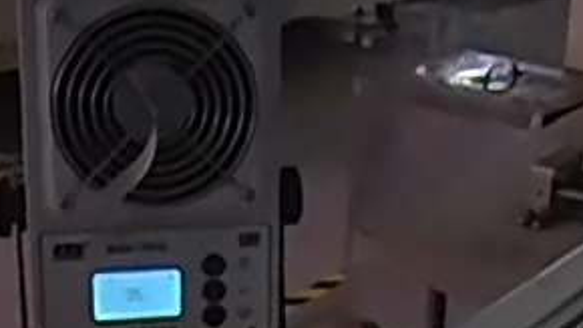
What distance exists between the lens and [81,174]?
636mm

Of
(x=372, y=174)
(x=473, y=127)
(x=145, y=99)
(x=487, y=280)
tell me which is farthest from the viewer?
(x=372, y=174)

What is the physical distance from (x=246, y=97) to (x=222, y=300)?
123 mm

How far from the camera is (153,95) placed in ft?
2.050

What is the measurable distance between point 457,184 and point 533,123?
0.140 m

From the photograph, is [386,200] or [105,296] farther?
[386,200]

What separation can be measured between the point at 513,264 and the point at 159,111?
1.678ft

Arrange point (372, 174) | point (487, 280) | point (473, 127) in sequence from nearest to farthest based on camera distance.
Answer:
point (487, 280) < point (473, 127) < point (372, 174)

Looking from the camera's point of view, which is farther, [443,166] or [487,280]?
[443,166]

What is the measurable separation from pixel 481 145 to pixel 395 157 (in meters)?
0.164

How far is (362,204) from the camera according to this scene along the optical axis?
1965 millimetres

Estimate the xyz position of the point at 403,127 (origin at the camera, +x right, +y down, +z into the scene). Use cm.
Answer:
(16.9, -5.5, 176.9)

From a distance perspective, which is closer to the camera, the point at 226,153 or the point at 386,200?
the point at 226,153

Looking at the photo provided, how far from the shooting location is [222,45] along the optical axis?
629 mm

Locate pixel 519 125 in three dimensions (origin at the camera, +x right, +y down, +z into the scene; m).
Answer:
(0.329, -0.055, 1.686)

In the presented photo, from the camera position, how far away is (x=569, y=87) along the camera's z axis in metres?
1.744

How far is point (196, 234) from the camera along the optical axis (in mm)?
661

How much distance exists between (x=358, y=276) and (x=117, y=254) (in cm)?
134.8

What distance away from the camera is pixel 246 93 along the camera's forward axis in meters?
0.646

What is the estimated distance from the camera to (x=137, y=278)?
66.6cm

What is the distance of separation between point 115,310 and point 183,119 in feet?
0.402

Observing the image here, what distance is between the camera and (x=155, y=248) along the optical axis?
661mm

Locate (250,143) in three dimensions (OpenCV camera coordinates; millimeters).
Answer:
(-23, -11, 658)
